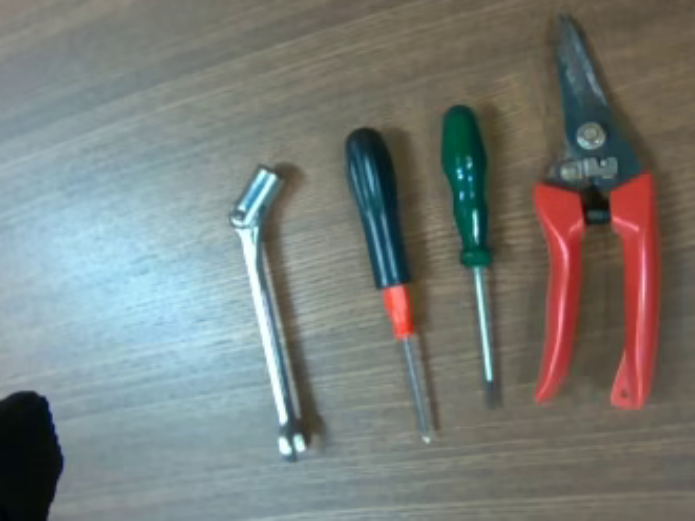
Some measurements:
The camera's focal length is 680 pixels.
Input: Is the green handle most distant from the right or left edge of the photo?
Output: left
Input: A crop window starts centred on the image; to bring it closer to the green handle, should it slide left or right?
Output: right
